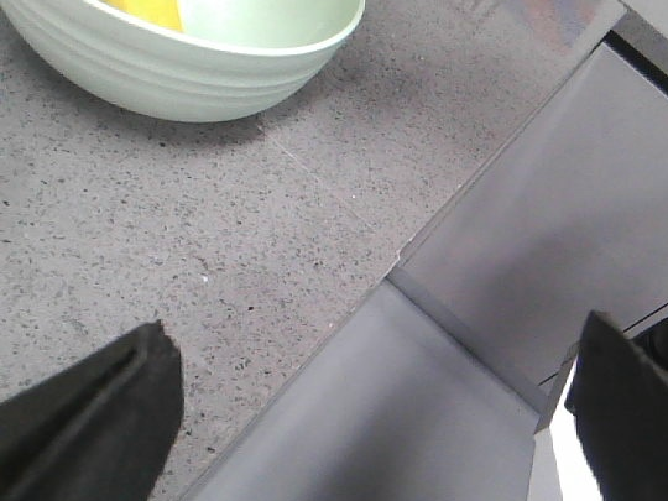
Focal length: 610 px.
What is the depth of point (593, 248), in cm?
111.3
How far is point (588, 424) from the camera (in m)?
0.10
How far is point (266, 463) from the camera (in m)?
1.09
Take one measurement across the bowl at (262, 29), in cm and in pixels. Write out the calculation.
Real span: about 14.1 cm
Opposite edges: (32, 46), (339, 46)
Apparent span = 339 - 32 = 307 px
